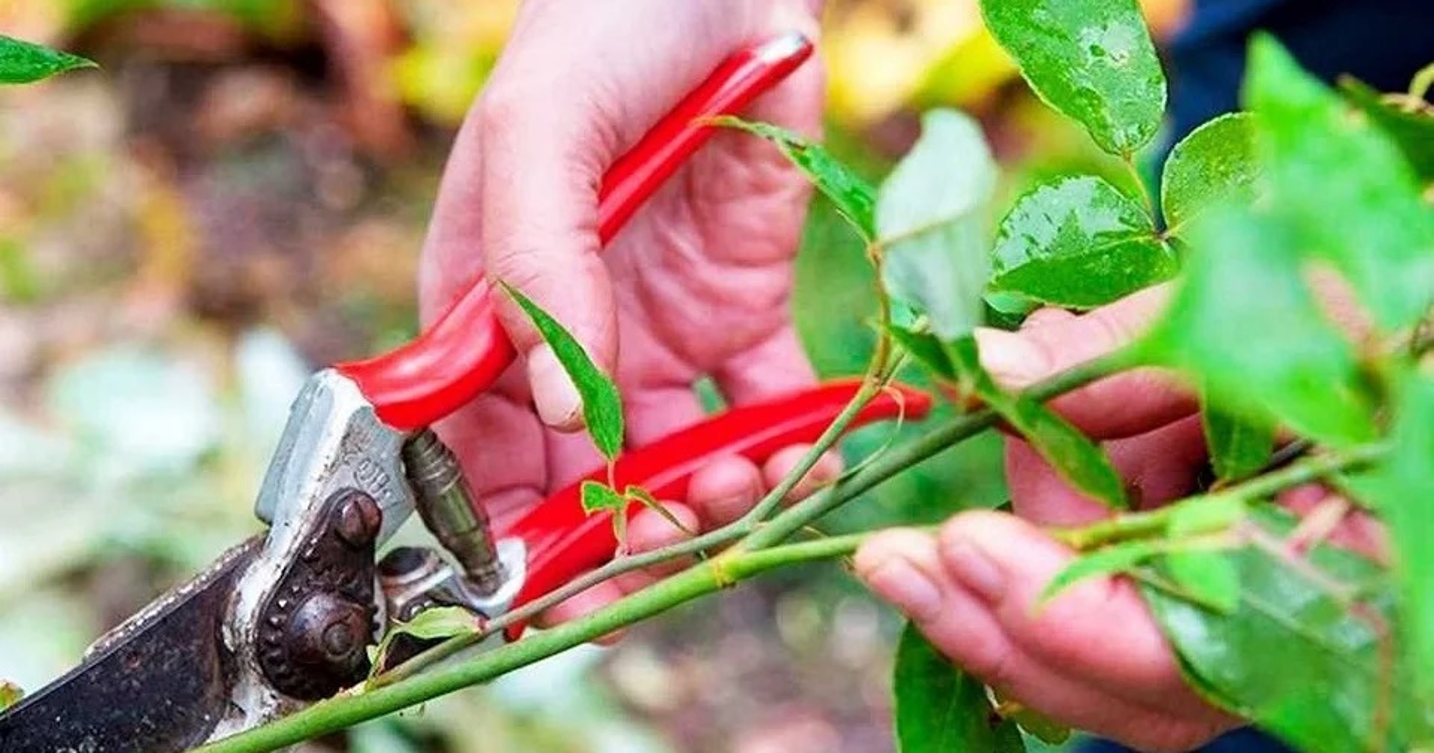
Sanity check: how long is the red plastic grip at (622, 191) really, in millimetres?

122 mm

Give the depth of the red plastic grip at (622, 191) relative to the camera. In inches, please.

27.3 in

